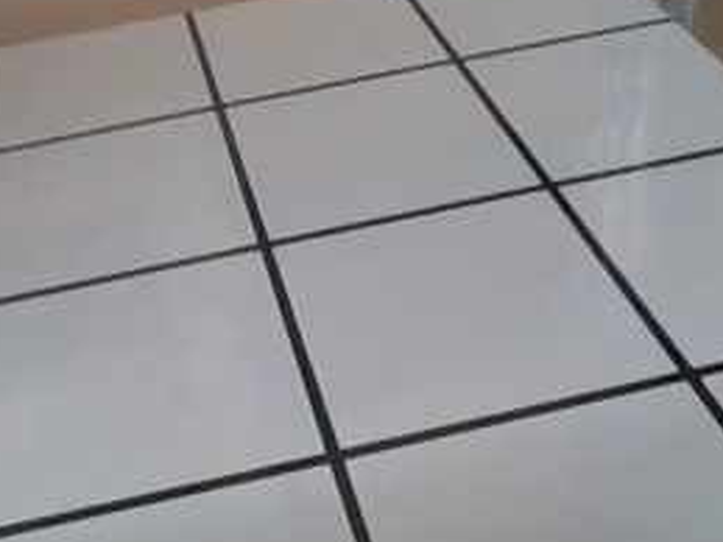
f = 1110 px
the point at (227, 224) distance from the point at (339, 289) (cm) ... 5.5
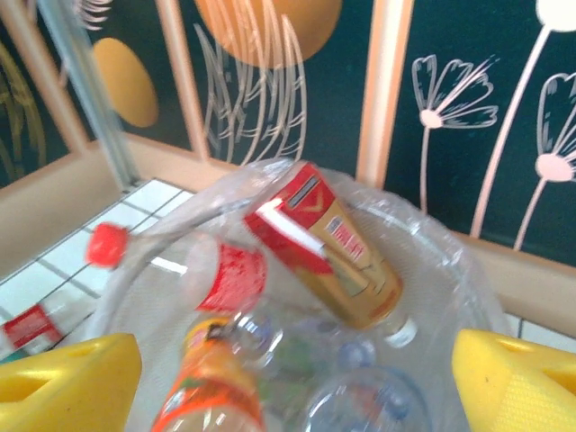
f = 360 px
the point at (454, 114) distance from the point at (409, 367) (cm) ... 30.0
